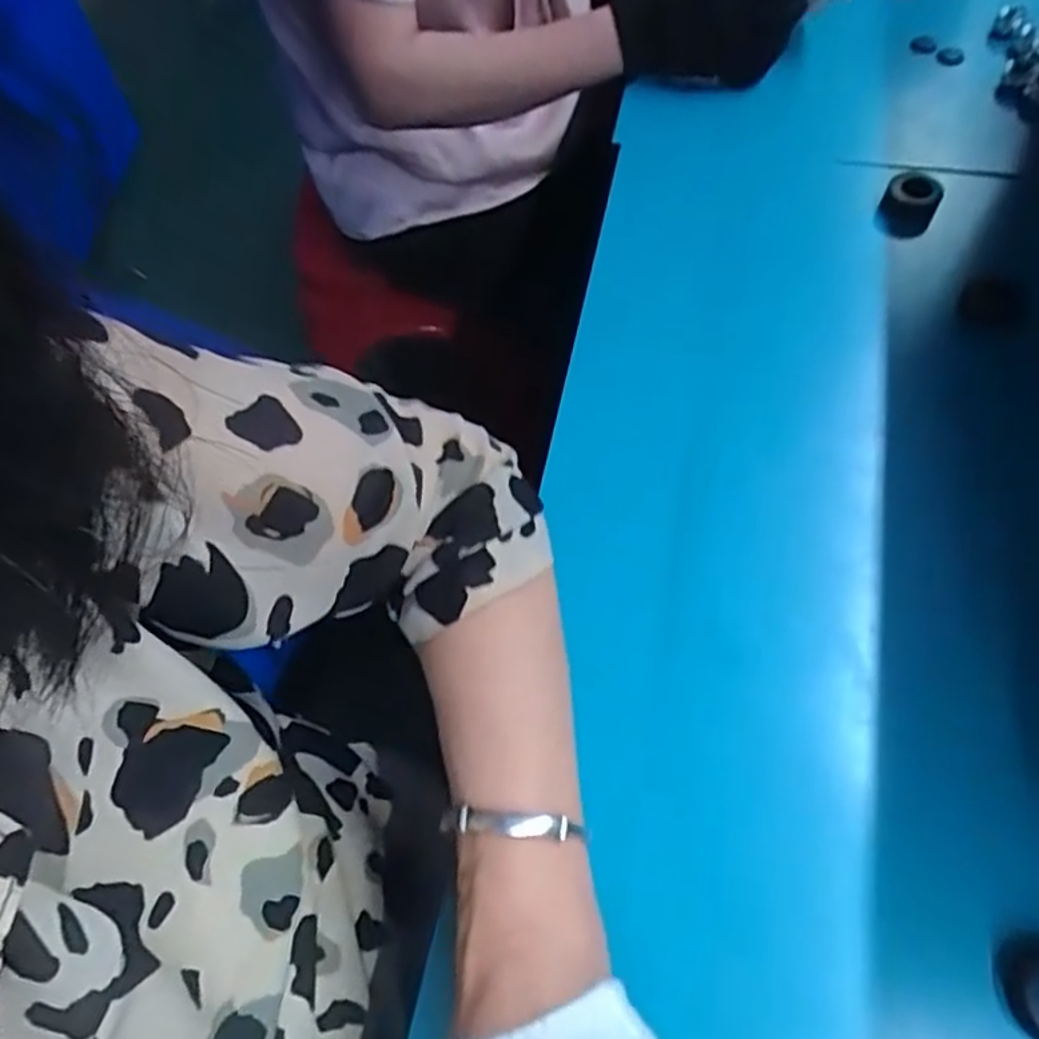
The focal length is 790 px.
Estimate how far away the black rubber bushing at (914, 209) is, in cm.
56.7
